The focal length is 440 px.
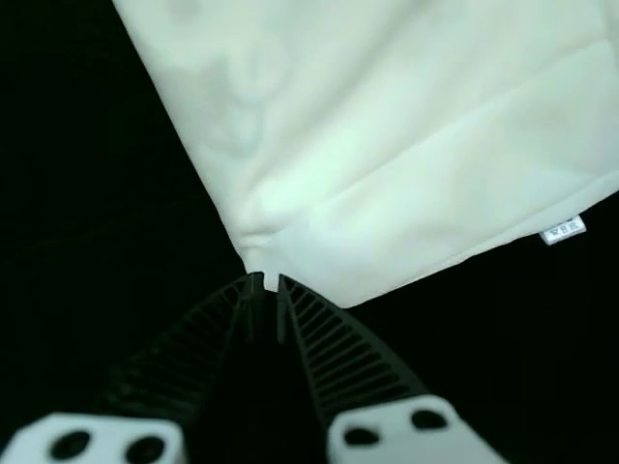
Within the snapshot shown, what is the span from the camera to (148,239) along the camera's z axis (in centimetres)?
18.7

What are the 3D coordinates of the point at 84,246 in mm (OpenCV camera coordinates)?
(-91, 9, 188)

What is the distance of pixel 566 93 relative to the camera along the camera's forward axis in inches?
6.43

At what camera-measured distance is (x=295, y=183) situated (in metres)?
0.167

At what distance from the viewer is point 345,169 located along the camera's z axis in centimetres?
16.6

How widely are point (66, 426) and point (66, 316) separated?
14.0 centimetres

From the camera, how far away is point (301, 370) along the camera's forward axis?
92 millimetres

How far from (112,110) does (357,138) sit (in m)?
0.097

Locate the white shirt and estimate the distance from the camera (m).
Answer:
(387, 126), 0.165 m

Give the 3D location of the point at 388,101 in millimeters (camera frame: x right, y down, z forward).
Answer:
(33, -45, 163)

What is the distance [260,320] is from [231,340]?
2.1 cm

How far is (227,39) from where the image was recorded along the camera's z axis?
158 mm

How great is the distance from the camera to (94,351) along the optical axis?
0.199 meters

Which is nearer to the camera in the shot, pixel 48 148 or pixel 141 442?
pixel 141 442

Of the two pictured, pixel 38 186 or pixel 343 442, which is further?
pixel 38 186

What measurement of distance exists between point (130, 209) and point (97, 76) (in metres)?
0.053

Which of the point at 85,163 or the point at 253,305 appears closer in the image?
the point at 253,305

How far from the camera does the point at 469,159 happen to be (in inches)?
6.56
